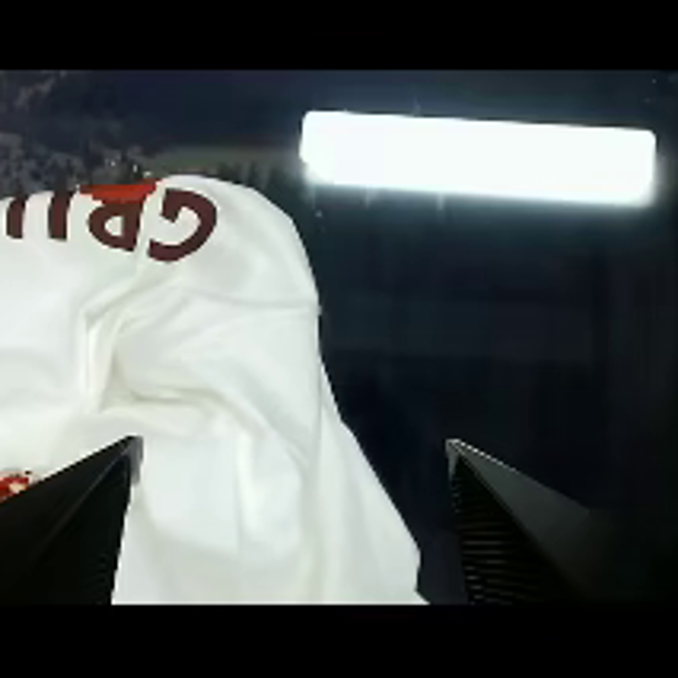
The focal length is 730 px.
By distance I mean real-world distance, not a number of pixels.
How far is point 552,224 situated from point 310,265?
0.471ft

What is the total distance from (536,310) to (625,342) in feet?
0.173

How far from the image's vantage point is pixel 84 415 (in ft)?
1.337

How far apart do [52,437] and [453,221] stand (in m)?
0.266

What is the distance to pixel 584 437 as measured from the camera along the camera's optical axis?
1.398ft

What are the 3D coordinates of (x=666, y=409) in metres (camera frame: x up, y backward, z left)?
(-0.040, -0.427, -0.185)

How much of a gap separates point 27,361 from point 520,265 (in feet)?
0.968

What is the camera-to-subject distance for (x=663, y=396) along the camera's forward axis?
0.428m

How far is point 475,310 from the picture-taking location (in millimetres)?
437

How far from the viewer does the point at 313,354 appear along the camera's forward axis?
0.418 m

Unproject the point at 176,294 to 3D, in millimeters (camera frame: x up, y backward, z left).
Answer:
(26, -423, 95)

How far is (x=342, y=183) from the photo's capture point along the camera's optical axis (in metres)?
0.449

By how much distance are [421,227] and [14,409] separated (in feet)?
0.860

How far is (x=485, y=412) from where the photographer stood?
1.406 ft

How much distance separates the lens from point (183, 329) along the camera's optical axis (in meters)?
0.412

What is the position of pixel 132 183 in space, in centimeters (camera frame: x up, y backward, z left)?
(9.7, -45.2, 12.9)

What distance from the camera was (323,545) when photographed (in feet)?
1.296

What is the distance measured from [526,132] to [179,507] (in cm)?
29.7
